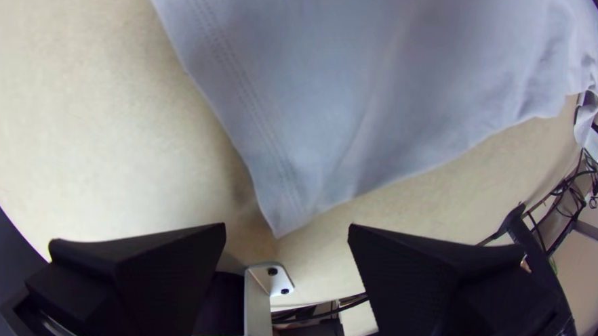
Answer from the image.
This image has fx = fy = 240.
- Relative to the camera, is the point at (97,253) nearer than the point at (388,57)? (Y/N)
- Y
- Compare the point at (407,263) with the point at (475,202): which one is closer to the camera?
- The point at (407,263)
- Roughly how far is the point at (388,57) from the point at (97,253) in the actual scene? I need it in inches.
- 4.7 inches
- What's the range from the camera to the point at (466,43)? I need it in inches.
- 3.2 inches
